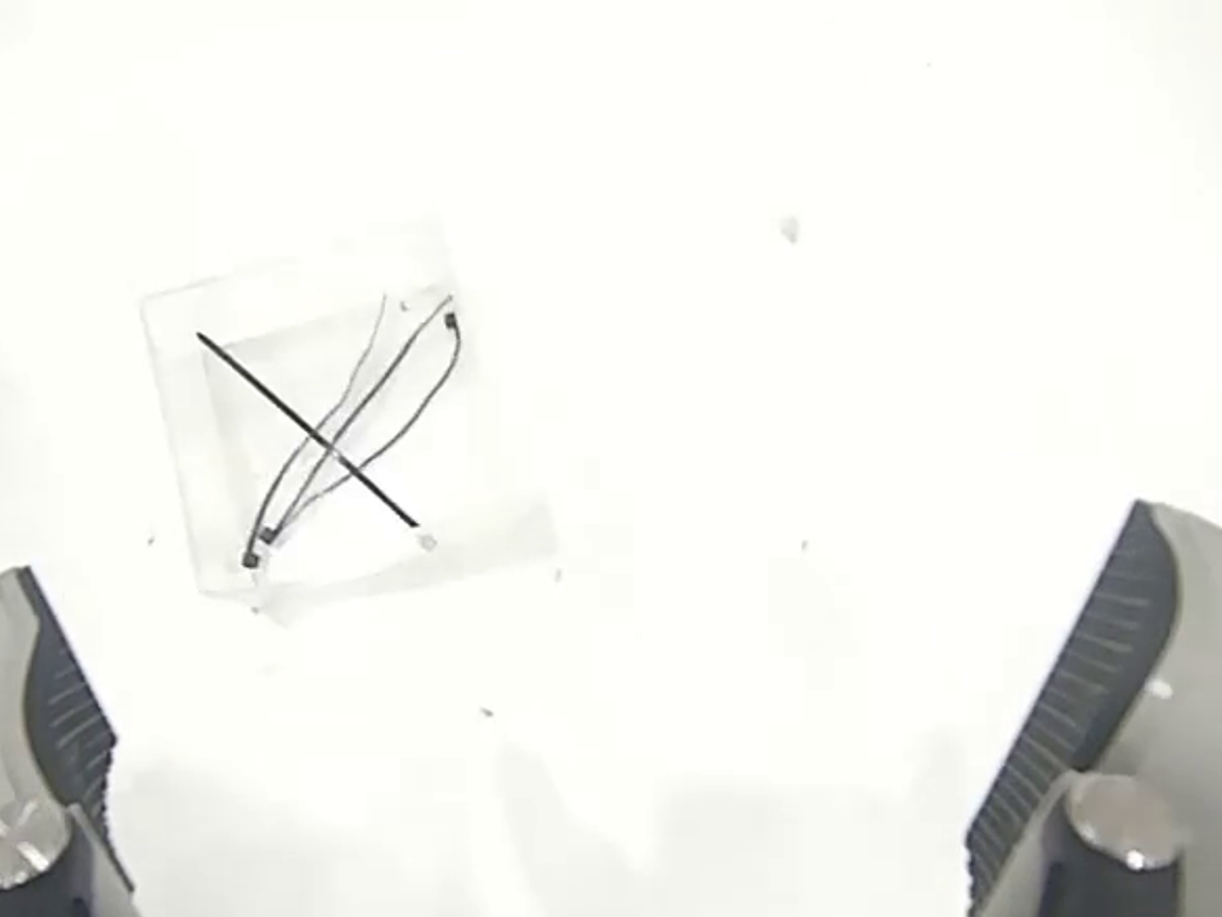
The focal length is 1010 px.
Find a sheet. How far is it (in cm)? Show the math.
Pixel: (482, 551)
Edges: (310, 250), (383, 597)
Size in the image = sqrt((383 - 310)**2 + (597 - 250)**2) = 355 px
Real size ~ 11.8 cm
Distance = focal length * real size / size in the image = 1010 * 11.8 / 355 = 33.6 cm
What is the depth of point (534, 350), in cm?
32.2
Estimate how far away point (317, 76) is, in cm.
34.5
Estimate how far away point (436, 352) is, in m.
0.323
